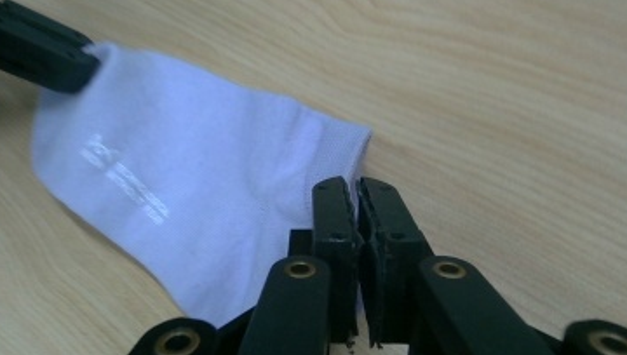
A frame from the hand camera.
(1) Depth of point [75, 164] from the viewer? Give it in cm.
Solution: 16.4 centimetres.
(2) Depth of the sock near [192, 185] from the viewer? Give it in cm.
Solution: 15.1 centimetres.
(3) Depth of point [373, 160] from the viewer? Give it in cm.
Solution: 15.8 centimetres.
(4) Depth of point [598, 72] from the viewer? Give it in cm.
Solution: 17.0 centimetres.
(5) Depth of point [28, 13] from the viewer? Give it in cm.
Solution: 16.6 centimetres.
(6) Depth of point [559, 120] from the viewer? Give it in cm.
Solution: 15.9 centimetres.
